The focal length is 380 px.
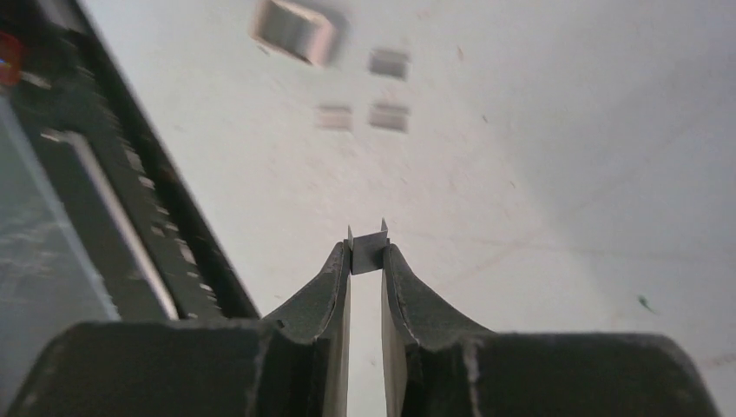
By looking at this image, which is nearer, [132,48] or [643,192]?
[643,192]

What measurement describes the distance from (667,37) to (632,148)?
6.0 cm

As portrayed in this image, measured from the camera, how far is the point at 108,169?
35.9 centimetres

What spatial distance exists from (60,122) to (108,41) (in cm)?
10.3

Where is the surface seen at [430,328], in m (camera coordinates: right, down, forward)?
(0.011, 0.023, 0.070)

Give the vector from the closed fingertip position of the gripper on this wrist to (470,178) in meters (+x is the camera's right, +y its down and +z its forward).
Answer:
(0.066, -0.036, 0.094)

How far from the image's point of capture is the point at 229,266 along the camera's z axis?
0.33 meters

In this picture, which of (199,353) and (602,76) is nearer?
(199,353)

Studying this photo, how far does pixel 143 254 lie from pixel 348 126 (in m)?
0.24

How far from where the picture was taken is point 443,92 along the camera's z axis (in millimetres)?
243

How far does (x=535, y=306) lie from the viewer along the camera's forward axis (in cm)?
23.9

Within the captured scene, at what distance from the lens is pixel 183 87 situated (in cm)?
31.7

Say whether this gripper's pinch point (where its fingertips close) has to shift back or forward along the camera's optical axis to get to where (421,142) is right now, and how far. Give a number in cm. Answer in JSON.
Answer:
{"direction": "forward", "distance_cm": 10.3}

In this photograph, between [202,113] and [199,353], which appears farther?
[202,113]

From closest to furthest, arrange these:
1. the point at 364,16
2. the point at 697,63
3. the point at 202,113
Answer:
the point at 697,63 < the point at 364,16 < the point at 202,113

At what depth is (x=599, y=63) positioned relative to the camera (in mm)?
212

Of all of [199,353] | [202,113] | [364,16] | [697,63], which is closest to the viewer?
[199,353]

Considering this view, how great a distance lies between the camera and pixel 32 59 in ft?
1.22

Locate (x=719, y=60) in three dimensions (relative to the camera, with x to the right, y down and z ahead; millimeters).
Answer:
(181, -77, 193)

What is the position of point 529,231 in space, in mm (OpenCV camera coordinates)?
(100, 14, 235)

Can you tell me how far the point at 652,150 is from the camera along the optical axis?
0.21 meters

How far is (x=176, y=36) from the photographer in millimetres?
313

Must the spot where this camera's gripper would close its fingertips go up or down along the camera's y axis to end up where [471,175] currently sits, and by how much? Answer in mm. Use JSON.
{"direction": "up", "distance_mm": 39}

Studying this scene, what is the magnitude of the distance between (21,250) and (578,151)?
0.56 m

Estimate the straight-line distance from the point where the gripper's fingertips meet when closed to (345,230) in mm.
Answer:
131

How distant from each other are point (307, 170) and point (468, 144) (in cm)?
11.9
